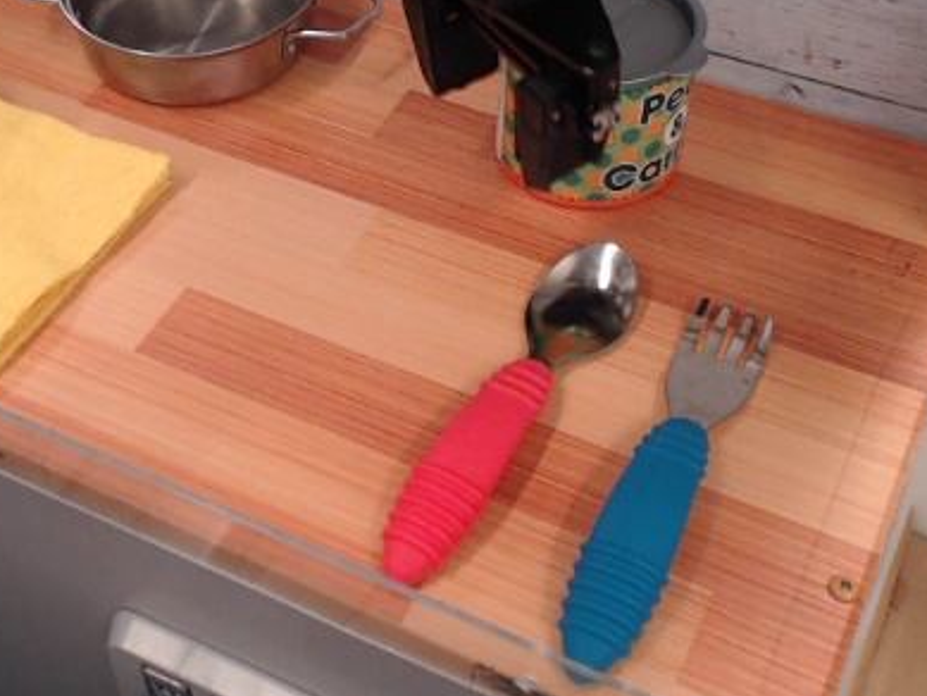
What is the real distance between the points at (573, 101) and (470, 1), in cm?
4.2
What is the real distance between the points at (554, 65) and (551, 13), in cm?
1.5
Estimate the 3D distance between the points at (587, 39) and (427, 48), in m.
0.081
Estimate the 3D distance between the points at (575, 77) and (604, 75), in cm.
1.4
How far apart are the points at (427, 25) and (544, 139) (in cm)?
6.5
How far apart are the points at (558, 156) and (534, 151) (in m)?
0.015
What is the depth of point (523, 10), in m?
0.411
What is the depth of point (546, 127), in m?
0.417
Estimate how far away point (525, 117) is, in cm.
42.5
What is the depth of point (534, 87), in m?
0.412
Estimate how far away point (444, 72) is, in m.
0.481
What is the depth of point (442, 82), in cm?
48.3
